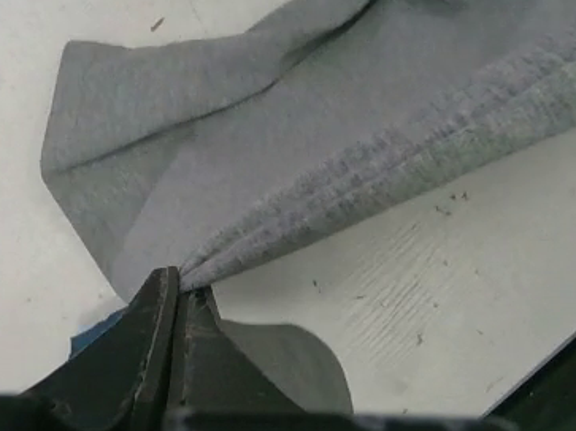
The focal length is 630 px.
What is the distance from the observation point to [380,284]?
43.5cm

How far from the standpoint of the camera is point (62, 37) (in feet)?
1.398

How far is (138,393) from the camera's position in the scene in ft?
0.253

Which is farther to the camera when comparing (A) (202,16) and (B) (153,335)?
(A) (202,16)

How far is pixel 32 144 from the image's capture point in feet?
1.412

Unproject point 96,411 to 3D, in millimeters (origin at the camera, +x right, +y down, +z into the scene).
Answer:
(-22, 22, 68)

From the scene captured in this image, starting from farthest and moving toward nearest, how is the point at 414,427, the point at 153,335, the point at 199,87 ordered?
the point at 199,87, the point at 153,335, the point at 414,427

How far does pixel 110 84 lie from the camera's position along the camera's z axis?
1.382ft

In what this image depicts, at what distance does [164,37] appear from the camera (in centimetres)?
42.6

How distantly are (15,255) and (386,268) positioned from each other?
26.5 cm

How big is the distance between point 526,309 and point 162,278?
354 millimetres

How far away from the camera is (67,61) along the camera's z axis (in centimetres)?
42.5

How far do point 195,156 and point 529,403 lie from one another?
0.910 feet

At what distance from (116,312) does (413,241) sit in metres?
0.211

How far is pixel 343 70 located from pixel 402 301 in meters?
0.160

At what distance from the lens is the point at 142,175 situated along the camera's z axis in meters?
0.428

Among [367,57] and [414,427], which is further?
[367,57]

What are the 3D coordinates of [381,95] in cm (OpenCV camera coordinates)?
(5.9, -7.8, 41.8)

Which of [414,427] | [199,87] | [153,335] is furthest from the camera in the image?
[199,87]

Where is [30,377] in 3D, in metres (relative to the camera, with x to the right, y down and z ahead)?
(-0.190, 0.121, 0.439)

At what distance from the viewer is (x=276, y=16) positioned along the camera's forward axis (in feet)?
1.382

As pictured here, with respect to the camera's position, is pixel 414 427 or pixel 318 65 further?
pixel 318 65

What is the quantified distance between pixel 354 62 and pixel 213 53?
0.094 m
